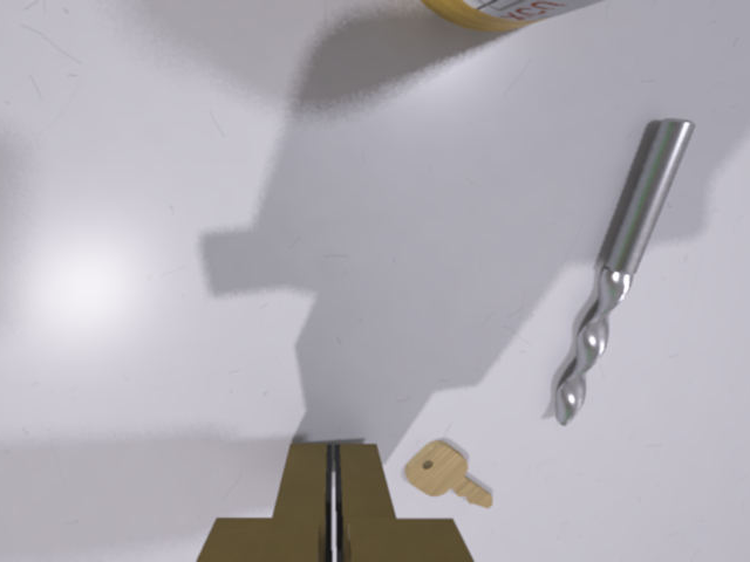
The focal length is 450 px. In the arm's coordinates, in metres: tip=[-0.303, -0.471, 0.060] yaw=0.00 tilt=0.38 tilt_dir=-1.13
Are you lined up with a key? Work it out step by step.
Key: at (444, 473)
Where the gripper would land: (330, 457)
Error right in the picture ≈ 0.041 m
Error up in the picture ≈ -0.011 m
Picture right, in the arm's axes = (cos(yaw), sin(yaw)) = (cos(0.00), sin(0.00)) = (1.000, 0.000)
Picture up, in the arm's axes = (-sin(yaw), cos(yaw)) = (0.000, 1.000)
Move = error right × picture right + error up × picture up = 0.041 × (1.000, 0.000) + (-0.011) × (0.000, 1.000) = (0.041, -0.011) m
New position = tip + move = (-0.303, -0.471) + (0.041, -0.011) = (-0.262, -0.482) m
Distance to move = √(0.041² + (-0.011)²) = 0.042 m
Lined up (within 0.02 m)? 0.042 ≥ 0.02, so no
